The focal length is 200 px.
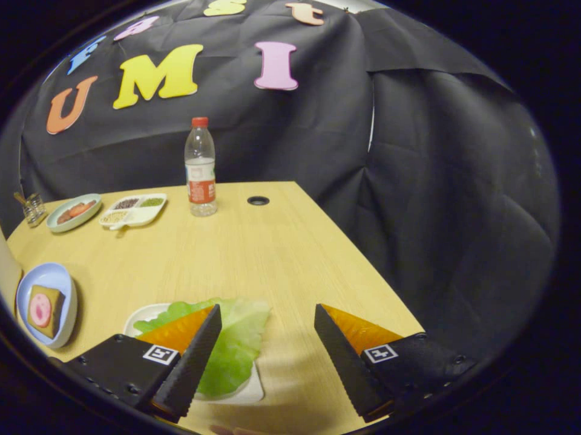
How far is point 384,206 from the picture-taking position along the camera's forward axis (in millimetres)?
744

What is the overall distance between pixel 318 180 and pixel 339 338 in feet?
2.63

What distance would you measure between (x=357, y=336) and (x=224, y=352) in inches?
4.96

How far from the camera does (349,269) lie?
0.29 m

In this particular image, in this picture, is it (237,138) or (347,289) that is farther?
(237,138)

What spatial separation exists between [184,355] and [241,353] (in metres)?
0.10

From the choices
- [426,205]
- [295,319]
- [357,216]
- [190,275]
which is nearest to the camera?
[295,319]

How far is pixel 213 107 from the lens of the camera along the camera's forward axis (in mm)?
557

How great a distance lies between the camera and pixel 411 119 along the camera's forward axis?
1.707ft

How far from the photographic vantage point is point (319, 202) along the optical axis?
894 mm

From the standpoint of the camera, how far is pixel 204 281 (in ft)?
0.77

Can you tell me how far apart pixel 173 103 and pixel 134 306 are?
73.1 cm

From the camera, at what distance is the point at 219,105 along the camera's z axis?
55.9 cm

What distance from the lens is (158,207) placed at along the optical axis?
38.6 centimetres

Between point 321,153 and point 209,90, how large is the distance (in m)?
0.54

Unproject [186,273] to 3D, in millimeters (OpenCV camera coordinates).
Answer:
(-148, 93, 241)

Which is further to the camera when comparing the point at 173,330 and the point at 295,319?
the point at 295,319

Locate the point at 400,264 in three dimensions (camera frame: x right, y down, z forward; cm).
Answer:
(44.5, 21.0, 67.0)

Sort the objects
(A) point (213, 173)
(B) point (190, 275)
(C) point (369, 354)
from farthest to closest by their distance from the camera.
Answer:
(A) point (213, 173)
(B) point (190, 275)
(C) point (369, 354)

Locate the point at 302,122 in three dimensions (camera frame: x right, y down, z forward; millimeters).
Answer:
(57, -436, 696)

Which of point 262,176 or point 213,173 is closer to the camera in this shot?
point 213,173

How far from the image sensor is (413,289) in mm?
593

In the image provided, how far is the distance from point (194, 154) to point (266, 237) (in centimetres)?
23.6
